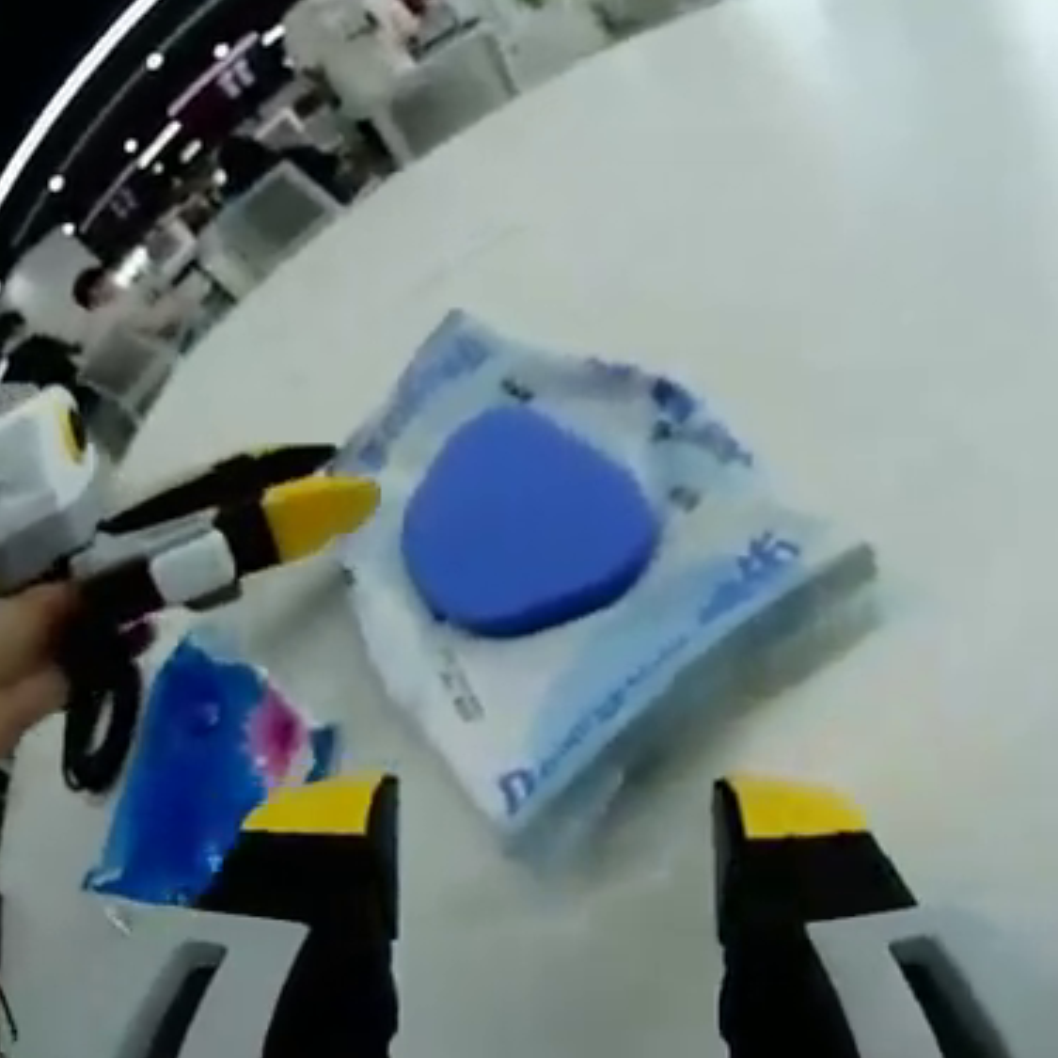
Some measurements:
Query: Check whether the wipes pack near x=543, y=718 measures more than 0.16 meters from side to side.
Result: No.
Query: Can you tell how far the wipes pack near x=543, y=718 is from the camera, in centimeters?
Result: Maybe 14.2 centimeters.
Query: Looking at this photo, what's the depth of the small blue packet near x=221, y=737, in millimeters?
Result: Roughly 197 millimeters from the viewpoint.
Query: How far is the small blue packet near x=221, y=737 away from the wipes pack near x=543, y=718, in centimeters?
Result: 14.2 centimeters
